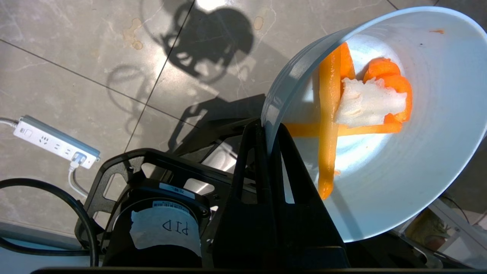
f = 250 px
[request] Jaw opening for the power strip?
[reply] Something like 6.4cm.
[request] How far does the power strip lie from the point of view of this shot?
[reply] The depth is 68.3cm.
